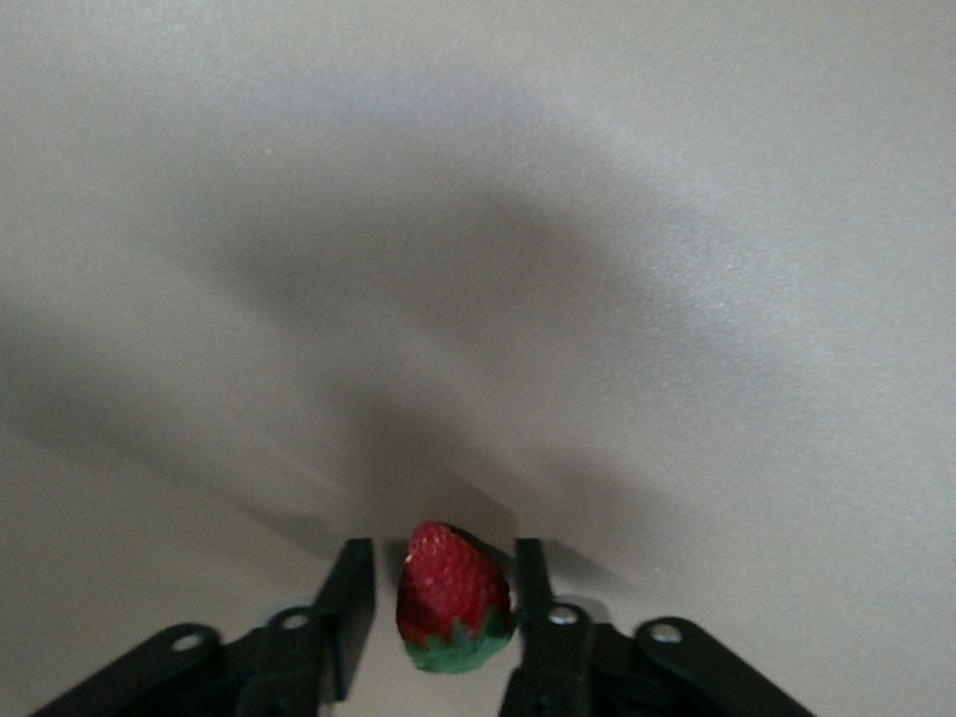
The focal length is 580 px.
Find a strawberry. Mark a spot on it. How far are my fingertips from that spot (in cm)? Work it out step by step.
Where the fingertips would meet: pixel (443, 571), depth ≈ 16.4 cm
Strawberry: pixel (450, 599), depth ≈ 13.7 cm
Ahead = object depth − fingertip depth = 13.7 − 16.4 = -2.7 cm
Right of the fingertips ≈ 0.3 cm
Down from the fingertips ≈ -0.3 cm
Straight-line distance = √(ahead² + right² + down²) = √((-2.7)² + 0.3² + (-0.3)²) = 2.7 cm
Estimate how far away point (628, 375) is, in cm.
14.6
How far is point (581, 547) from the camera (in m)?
0.155
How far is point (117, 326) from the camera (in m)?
0.157
